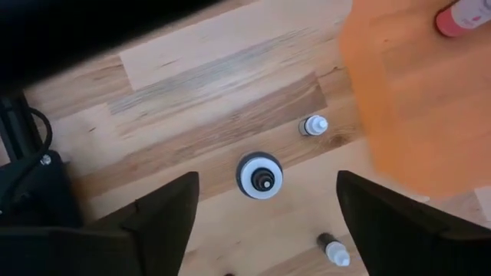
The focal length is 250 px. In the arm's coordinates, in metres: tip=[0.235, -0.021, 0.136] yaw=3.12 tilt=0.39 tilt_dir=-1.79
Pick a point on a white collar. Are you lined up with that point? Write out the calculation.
White collar: pixel (259, 175)
Going straight down, the gripper lands at: (256, 172)
Offset right in the image ≈ 0.001 m
Offset up in the image ≈ -0.002 m
Image right, in the arm's axes = (cos(yaw), sin(yaw)) = (cos(3.12), sin(3.12)) = (-1.000, 0.022)
Image up, in the arm's axes = (-sin(yaw), cos(yaw)) = (-0.022, -1.000)
Move = offset right * image right + offset up * image up = 0.001 * (-1.000, 0.022) + (-0.002) * (-0.022, -1.000) = (-0.001, 0.002) m
Goal = tip + move = (0.235, -0.021) + (-0.001, 0.002) = (0.234, -0.019) m
Length of the move = sqrt((-0.001)^2 + 0.002^2) = 0.002 m
Lined up (within 0.02 m)? 0.002 < 0.02, so yes
